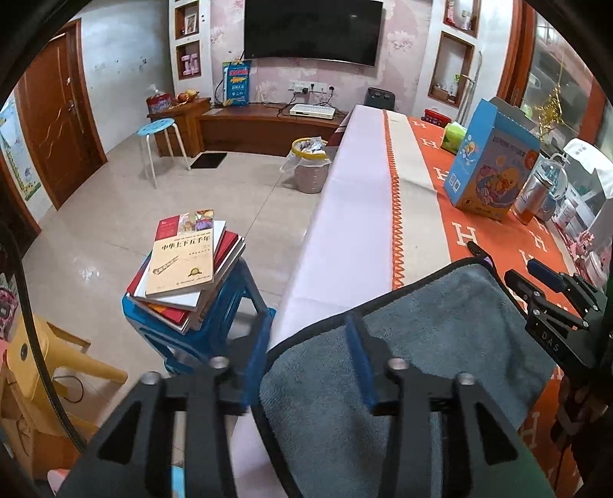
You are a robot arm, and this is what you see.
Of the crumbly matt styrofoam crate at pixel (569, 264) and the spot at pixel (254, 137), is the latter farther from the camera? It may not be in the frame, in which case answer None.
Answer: None
